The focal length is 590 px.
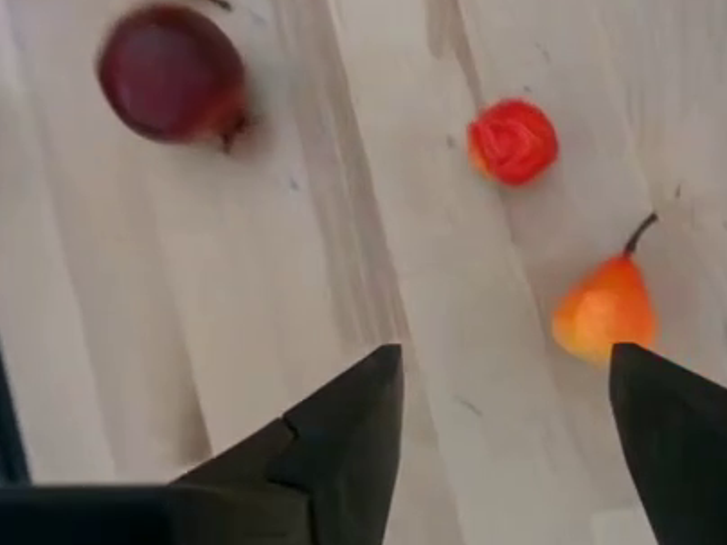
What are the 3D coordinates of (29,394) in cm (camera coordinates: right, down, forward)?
(-14.8, 5.5, 28.3)

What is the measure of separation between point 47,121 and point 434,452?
217mm

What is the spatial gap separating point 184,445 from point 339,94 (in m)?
0.157

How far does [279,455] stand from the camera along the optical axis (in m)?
0.066

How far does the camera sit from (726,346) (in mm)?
179

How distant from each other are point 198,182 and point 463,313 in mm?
121

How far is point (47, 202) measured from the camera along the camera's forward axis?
0.274 meters

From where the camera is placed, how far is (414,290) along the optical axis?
0.217 m

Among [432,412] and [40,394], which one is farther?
[40,394]

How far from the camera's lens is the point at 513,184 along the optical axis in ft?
0.606

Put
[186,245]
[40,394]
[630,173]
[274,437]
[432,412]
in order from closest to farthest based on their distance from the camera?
[274,437]
[630,173]
[432,412]
[186,245]
[40,394]

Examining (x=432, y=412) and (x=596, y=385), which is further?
(x=432, y=412)

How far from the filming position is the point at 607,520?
195mm

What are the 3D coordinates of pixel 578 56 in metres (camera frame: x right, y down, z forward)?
(0.075, -0.075, 0.193)

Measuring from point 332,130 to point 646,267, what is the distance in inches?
4.98

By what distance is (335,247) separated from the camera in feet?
0.747

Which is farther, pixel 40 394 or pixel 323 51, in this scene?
pixel 40 394

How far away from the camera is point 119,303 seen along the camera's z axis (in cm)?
26.4

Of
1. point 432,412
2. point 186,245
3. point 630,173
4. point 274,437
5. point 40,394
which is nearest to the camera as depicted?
point 274,437

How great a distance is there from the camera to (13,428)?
0.944 feet

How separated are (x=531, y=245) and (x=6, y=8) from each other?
0.250 m

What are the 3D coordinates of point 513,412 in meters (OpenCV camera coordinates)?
(0.055, 0.051, 0.206)

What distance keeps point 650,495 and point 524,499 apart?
0.131 meters
